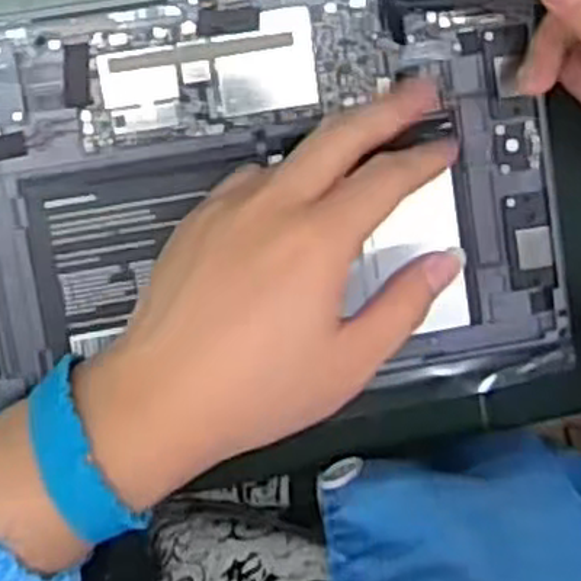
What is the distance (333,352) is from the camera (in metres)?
0.328

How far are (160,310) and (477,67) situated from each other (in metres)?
0.161

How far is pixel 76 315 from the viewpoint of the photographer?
0.385 meters

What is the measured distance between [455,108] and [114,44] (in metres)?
0.139

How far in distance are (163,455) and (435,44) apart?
0.189 meters

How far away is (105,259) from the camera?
0.383 m

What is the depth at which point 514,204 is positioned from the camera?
1.305 feet

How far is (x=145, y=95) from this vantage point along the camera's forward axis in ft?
1.205

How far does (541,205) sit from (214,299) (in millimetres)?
157

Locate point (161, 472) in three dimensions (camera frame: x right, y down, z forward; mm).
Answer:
(-42, 58, 322)

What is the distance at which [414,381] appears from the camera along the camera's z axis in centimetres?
41.5

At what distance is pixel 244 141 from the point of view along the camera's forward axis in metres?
0.377

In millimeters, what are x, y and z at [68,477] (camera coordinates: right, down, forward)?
(-70, 58, 313)

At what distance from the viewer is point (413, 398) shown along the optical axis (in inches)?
16.50

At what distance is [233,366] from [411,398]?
0.126m

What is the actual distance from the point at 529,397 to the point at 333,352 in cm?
15.9

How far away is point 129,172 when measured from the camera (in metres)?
0.375

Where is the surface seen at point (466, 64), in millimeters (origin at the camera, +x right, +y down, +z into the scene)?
(71, -91, 379)
